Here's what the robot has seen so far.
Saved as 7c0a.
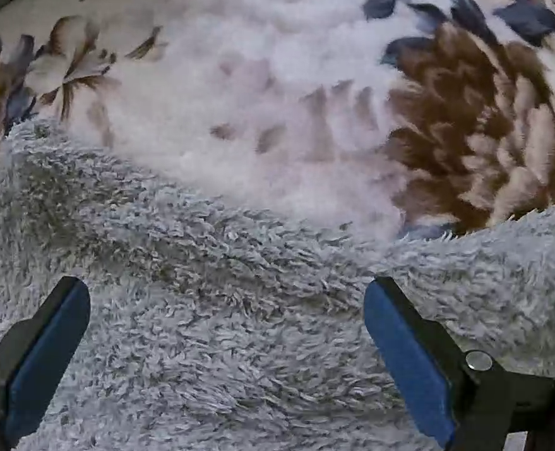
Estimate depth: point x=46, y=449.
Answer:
That's 0.163 metres.
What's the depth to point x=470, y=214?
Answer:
Maybe 0.183 metres.
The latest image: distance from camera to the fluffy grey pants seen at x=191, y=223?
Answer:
It's roughly 0.176 metres from the lens.
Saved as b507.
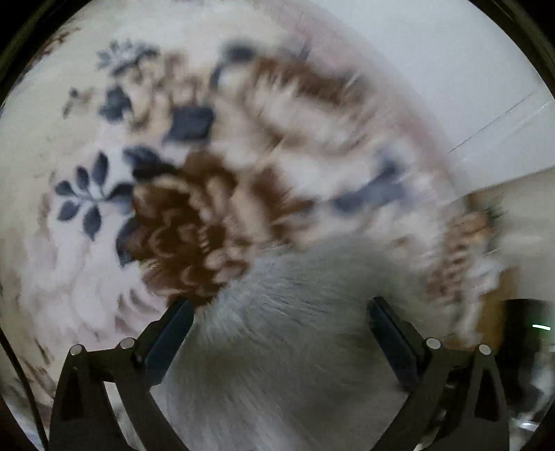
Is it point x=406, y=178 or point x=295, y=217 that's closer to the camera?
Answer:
Point x=295, y=217 is closer.
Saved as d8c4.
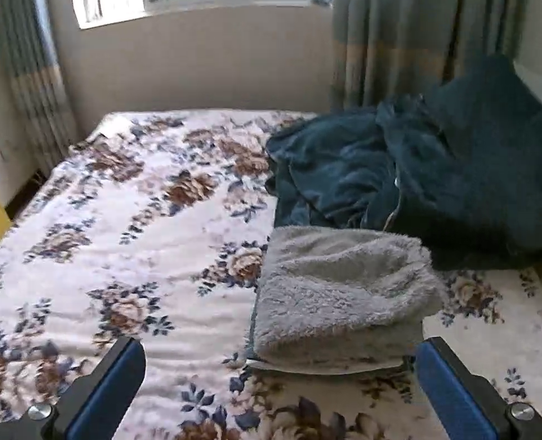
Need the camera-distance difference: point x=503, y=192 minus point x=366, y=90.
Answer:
That's about -0.635 metres.
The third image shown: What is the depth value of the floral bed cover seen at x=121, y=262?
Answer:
0.780 metres.
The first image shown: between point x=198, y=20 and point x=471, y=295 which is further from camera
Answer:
The more distant is point x=198, y=20.
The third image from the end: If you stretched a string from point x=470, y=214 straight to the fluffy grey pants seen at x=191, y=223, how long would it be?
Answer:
They're about 0.140 metres apart.
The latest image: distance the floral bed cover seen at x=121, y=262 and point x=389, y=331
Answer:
Around 0.636 metres.
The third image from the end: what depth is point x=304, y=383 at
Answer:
The camera is 0.155 metres from point x=304, y=383.
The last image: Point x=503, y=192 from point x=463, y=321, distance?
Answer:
0.347 metres
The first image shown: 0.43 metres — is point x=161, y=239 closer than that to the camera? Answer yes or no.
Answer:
yes
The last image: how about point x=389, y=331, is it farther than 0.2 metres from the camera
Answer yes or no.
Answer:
yes
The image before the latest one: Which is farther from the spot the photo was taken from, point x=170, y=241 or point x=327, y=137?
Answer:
Point x=327, y=137 is the farther one.
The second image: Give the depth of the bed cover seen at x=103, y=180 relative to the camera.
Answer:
Depth: 0.122 metres.
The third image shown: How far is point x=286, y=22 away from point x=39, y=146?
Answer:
Best guess: 1.514 metres.
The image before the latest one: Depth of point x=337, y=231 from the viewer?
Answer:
0.198 metres from the camera.
